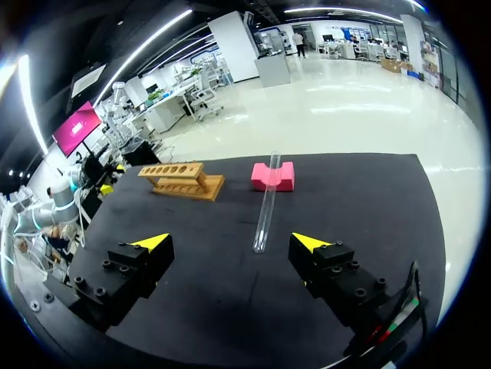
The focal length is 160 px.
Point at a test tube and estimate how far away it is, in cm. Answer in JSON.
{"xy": [270, 192], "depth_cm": 31.0}
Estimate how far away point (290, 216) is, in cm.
26.7
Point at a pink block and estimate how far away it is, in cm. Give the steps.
Position in the image: (285, 184)
Opposite edges: (252, 176), (294, 176)
Size in pixels = 294 - 252 = 42 px
Physical size ≈ 8.1 cm
Distance from the camera = focal length · physical size / size in pixels = 160 · 8.1 / 42 = 30.9 cm
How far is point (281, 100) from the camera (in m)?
2.565
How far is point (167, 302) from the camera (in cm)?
21.4
